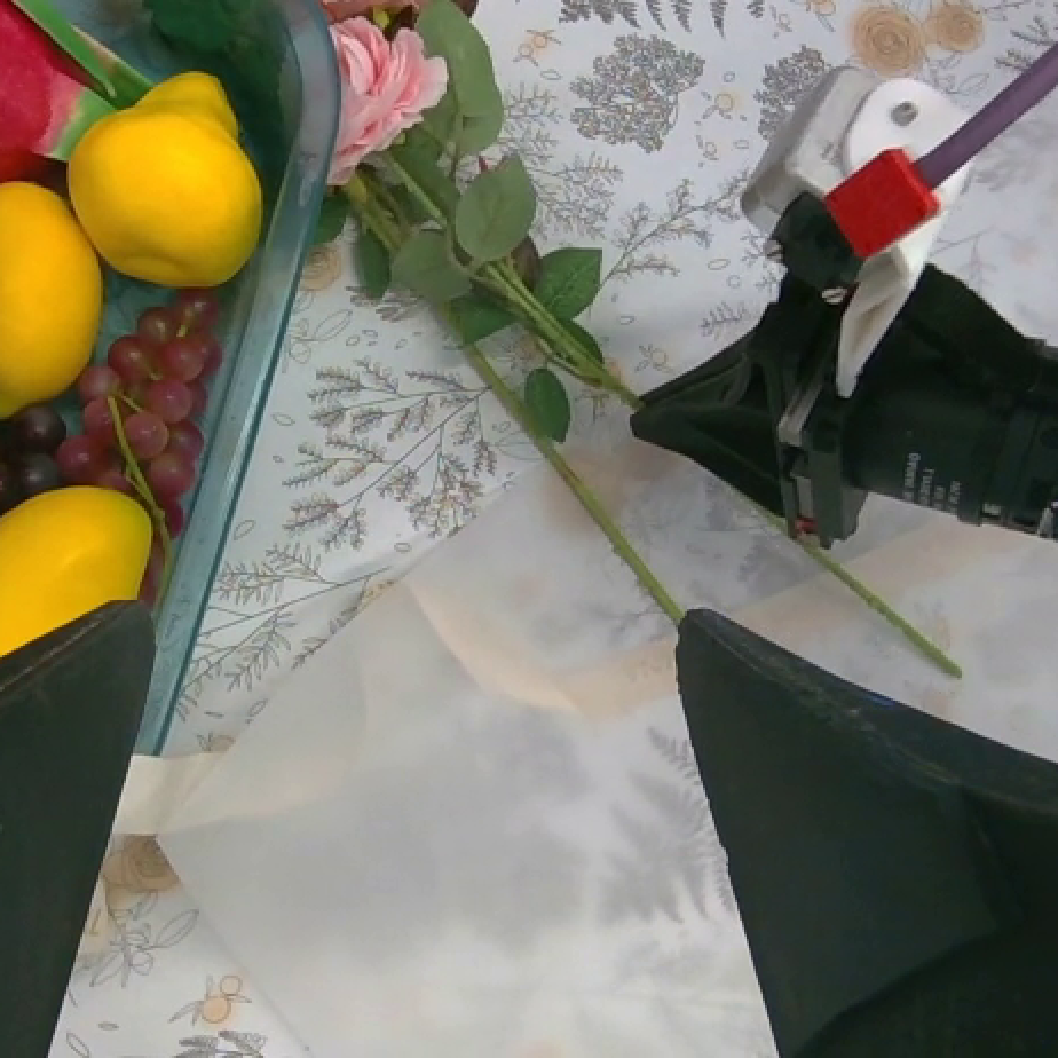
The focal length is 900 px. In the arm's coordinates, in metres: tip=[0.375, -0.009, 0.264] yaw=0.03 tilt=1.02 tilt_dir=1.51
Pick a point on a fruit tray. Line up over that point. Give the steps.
Fruit tray: pixel (246, 26)
Going straight down, the gripper lands at: (334, 633)
Error right in the picture ≈ -0.041 m
Error up in the picture ≈ 0.232 m
Picture right, in the arm's axes = (cos(yaw), sin(yaw)) = (cos(0.03), sin(0.03)) = (1.000, 0.030)
Picture up, in the arm's axes = (-sin(yaw), cos(yaw)) = (-0.030, 1.000)
Move = error right · picture right + error up · picture up = -0.041 · (1.000, 0.030) + 0.232 · (-0.030, 1.000) = (-0.048, 0.231) m
Target = tip + move = (0.375, -0.009) + (-0.048, 0.231) = (0.327, 0.222) m
Length of the move = √((-0.048)² + 0.231²) = 0.236 m
Already lined up (within 0.02 m)? 0.236 ≥ 0.02, so no
